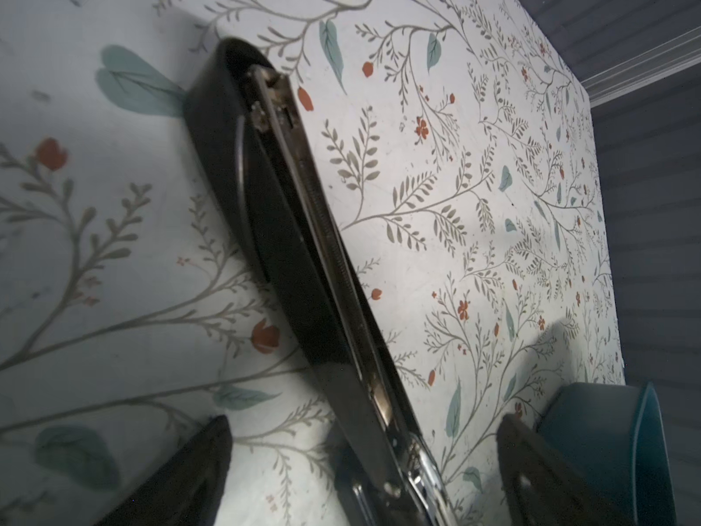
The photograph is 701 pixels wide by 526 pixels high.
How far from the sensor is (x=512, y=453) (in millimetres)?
83

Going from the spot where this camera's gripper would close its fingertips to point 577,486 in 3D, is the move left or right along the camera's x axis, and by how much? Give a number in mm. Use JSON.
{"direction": "right", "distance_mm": 47}

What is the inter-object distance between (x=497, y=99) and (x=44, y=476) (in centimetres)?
33.8

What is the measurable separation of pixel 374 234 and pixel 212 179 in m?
0.078

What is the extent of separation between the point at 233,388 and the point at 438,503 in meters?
0.089

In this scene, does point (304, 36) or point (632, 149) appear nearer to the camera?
point (304, 36)

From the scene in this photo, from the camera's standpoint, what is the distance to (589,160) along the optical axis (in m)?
0.461

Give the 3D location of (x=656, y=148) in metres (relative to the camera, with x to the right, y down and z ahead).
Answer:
(0.537, -0.188, 0.493)

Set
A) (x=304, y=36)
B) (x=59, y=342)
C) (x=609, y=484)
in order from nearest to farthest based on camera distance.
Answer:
(x=59, y=342), (x=304, y=36), (x=609, y=484)

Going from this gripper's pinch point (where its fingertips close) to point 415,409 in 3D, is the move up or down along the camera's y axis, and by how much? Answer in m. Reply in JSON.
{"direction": "down", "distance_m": 0.023}

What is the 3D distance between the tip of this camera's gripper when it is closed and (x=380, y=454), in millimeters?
19

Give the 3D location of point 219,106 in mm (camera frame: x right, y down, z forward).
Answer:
(-38, -43, 88)

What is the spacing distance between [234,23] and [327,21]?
51 millimetres

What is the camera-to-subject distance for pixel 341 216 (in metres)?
0.139

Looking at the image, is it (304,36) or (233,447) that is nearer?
(233,447)

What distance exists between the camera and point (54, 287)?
7.9cm

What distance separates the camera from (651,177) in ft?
1.633

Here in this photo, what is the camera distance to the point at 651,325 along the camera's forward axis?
499 mm

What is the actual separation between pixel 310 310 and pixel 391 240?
2.92 inches

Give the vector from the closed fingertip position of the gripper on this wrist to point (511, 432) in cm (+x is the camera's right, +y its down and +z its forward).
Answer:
(4.3, -0.4, -1.0)

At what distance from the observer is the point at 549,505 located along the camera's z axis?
0.068 meters

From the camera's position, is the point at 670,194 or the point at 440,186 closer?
the point at 440,186

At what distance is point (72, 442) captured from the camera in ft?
0.259

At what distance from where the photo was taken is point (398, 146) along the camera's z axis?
0.558 feet

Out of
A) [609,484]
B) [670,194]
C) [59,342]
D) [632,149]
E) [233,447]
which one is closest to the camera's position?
[59,342]

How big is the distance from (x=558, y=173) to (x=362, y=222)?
1.110 feet

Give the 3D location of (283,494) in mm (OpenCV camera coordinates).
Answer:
(-24, 80, 110)
